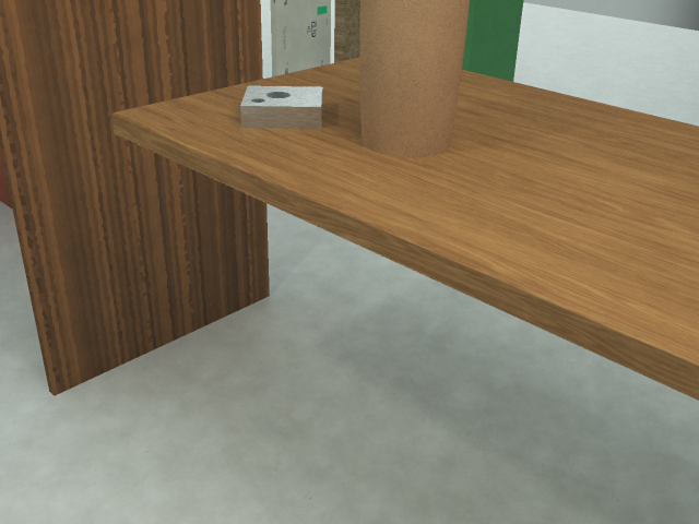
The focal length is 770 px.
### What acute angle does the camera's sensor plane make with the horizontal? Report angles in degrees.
62°

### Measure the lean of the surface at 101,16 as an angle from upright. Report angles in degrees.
0°

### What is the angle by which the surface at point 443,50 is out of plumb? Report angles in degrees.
1°

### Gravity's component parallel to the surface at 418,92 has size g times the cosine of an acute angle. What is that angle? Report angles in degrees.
3°

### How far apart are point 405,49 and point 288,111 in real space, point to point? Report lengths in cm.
19.5 cm

